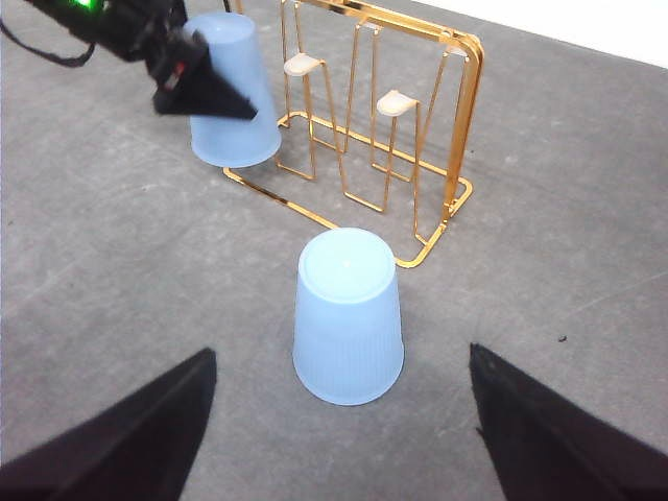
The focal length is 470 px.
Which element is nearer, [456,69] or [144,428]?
[144,428]

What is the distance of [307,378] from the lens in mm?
326

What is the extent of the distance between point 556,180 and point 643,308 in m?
0.15

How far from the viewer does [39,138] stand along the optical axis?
20.44 inches

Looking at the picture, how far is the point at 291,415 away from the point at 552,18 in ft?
2.01

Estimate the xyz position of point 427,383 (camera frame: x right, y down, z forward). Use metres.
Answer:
(0.060, 0.096, 0.336)

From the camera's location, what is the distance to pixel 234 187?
0.47 metres

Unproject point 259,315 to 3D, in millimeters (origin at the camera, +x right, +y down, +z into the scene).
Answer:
(-66, 53, 373)

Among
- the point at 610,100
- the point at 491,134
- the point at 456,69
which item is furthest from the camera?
the point at 456,69

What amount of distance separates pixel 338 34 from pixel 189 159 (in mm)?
303

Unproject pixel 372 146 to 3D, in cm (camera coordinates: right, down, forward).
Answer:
(3.0, -10.4, 47.9)

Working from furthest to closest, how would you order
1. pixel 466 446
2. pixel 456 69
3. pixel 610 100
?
pixel 456 69
pixel 610 100
pixel 466 446

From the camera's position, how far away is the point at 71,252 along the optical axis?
41.7cm

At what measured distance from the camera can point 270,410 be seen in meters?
0.33

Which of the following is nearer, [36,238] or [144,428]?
[144,428]

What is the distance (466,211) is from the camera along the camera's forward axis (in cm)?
44.3

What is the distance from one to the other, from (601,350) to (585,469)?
31.8 centimetres

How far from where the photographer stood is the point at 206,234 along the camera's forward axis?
429 mm

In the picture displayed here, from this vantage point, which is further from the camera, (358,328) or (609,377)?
(609,377)

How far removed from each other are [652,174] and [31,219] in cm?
60.0

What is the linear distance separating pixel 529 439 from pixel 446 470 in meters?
0.23

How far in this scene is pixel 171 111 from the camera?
1.247 ft

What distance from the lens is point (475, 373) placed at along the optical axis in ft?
0.39
